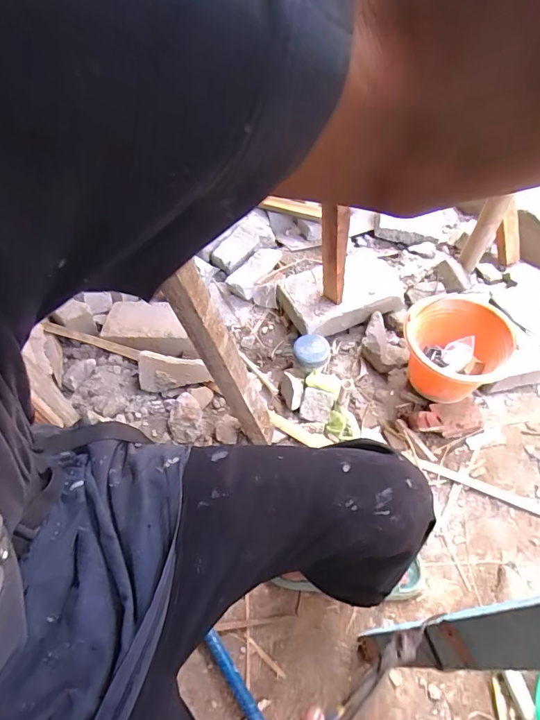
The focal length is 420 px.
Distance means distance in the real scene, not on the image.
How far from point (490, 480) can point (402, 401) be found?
0.873 ft

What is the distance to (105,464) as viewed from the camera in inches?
18.49

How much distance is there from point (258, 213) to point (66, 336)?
2.478 feet

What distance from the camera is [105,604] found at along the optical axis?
40.8cm

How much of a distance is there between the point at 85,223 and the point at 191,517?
0.312m

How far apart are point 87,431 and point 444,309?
892 millimetres

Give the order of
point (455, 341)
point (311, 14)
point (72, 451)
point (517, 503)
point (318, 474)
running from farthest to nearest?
point (455, 341)
point (517, 503)
point (72, 451)
point (318, 474)
point (311, 14)

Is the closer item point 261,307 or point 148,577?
point 148,577

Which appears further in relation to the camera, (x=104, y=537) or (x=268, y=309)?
(x=268, y=309)

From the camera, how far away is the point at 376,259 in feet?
4.494

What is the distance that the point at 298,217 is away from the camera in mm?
1412

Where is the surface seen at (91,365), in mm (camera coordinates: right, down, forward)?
(-454, 15, 1061)

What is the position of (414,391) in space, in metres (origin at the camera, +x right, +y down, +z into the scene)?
(0.373, 0.082, 1.082)

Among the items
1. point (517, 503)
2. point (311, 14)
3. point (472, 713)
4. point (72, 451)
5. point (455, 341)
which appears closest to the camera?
point (311, 14)

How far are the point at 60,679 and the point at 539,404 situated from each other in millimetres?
1145

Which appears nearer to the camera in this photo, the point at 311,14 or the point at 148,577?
the point at 311,14

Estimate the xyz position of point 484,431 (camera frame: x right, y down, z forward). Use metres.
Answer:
(0.530, 0.177, 1.031)

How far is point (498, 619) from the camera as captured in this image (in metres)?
0.346

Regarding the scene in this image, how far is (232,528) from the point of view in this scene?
403 millimetres

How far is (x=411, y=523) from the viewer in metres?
0.375

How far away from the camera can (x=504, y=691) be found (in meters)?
0.712

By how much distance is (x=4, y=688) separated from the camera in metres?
0.370

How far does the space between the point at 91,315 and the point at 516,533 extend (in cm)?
113.9
